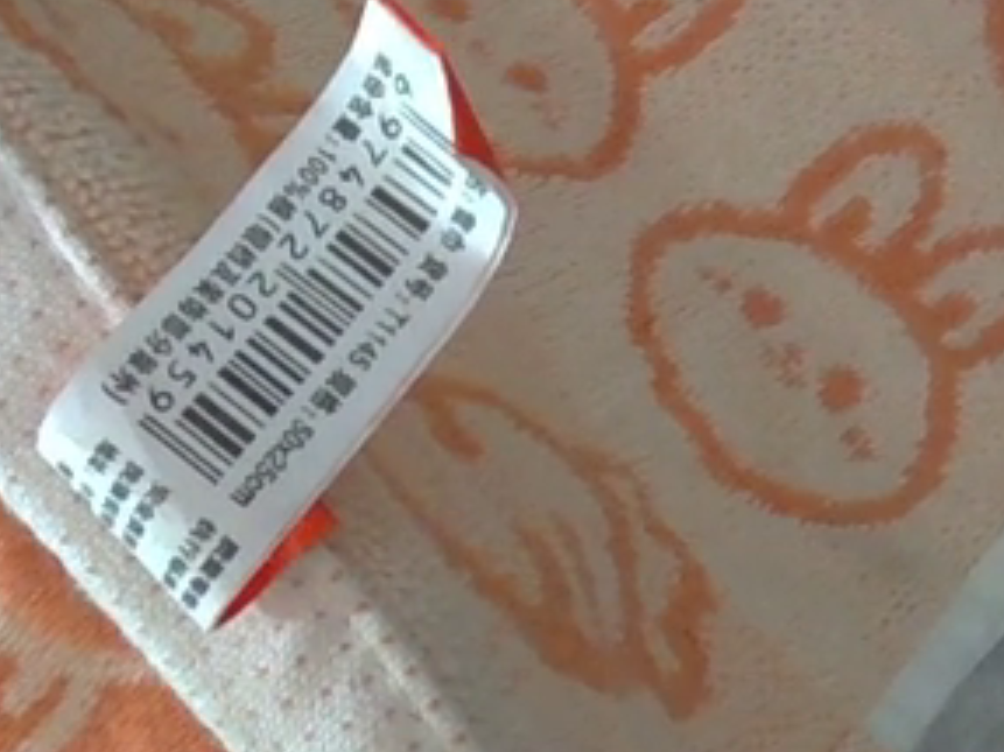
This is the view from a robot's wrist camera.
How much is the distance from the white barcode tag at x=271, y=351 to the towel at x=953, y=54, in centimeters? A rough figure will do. Somewhere around 14 centimeters.
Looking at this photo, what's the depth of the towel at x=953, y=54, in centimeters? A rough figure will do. Close to 18 centimeters.
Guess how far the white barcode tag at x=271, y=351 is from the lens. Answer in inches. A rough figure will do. Somewhere near 3 inches.
